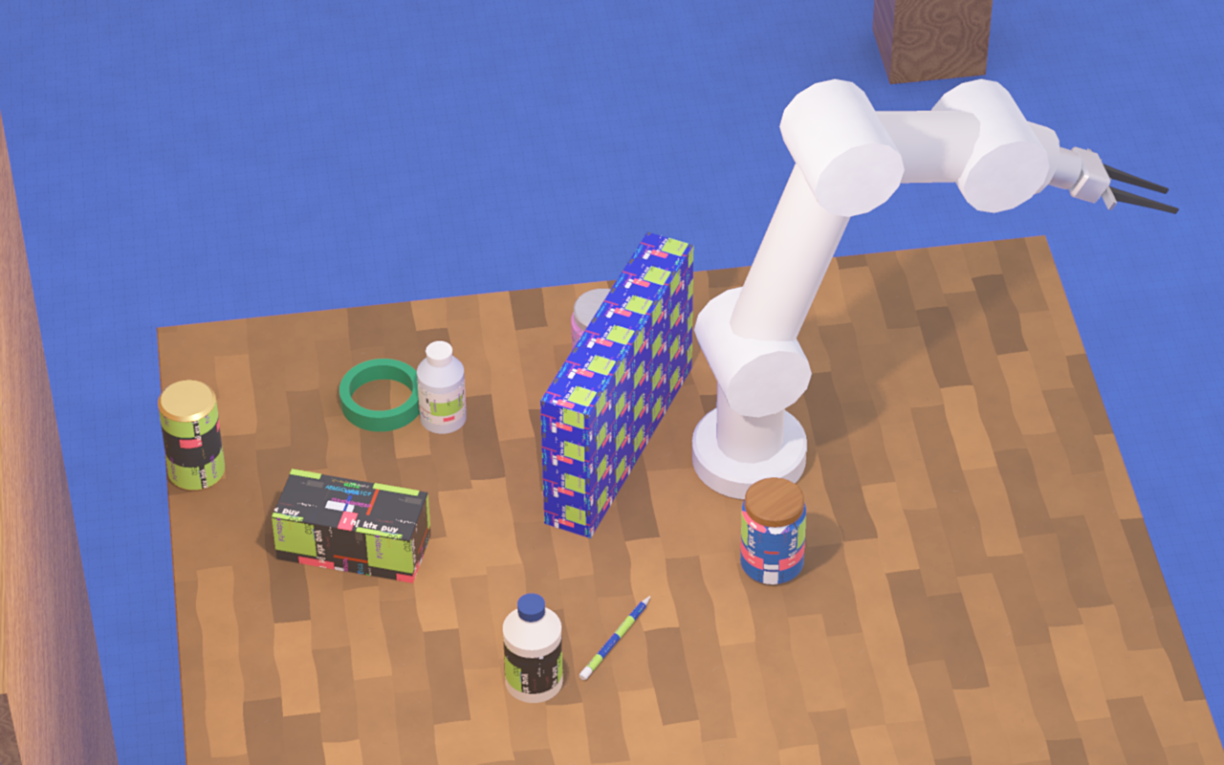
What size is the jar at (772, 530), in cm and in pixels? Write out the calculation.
Actual size ≈ 12.2 cm
Endpoints: (771, 583), (774, 477)
Size in pixels = √((774 - 771)² + (583 - 477)²) = 106 px
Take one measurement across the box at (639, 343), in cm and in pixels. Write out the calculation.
Actual size ≈ 34.0 cm
Endpoints: (544, 505), (693, 254)
Size in pixels = √((693 - 544)² + (505 - 254)²) = 292 px
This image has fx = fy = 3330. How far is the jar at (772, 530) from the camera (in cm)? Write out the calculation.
Depth = focal length · actual size / size in pixels = 3330 · 12.2 / 106 = 383.3 cm
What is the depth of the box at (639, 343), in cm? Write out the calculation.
Depth = focal length · actual size / size in pixels = 3330 · 34.0 / 292 = 387.7 cm
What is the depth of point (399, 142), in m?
5.694
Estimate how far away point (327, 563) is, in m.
3.754
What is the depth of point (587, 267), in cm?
547.2
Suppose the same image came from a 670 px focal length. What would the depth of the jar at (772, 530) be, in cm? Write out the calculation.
Depth = focal length · actual size / size in pixels = 670 · 12.2 / 106 = 77.1 cm
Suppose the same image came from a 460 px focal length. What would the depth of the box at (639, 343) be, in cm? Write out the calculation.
Depth = focal length · actual size / size in pixels = 460 · 34.0 / 292 = 53.6 cm
